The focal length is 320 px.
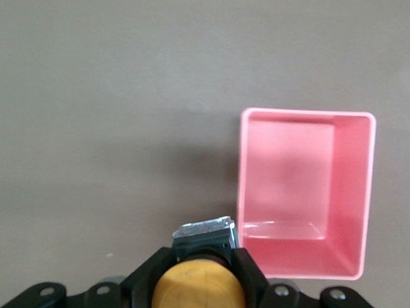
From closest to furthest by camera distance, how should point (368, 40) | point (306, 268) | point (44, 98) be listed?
point (306, 268), point (368, 40), point (44, 98)

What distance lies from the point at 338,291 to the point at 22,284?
35.8 cm

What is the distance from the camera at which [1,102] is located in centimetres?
33.4

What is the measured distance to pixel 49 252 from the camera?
34.8 cm

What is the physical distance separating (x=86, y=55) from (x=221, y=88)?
13.9 cm

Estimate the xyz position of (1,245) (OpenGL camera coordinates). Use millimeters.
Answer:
(-214, -96, -350)

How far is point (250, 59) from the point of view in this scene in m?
0.32

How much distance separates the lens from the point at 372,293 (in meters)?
0.34

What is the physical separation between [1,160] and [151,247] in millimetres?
179

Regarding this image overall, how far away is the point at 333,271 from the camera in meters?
0.28

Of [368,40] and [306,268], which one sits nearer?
[306,268]

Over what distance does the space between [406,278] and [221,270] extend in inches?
12.29

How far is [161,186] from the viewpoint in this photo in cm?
33.6

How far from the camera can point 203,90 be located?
323 millimetres

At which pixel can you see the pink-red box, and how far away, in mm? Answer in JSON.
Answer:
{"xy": [306, 188], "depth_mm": 329}

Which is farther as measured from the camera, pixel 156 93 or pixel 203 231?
pixel 156 93

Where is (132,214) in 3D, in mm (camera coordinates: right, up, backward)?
(-75, -64, -340)

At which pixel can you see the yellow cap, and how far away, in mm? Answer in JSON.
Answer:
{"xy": [200, 299], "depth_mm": 122}

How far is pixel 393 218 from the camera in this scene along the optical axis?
32.8cm
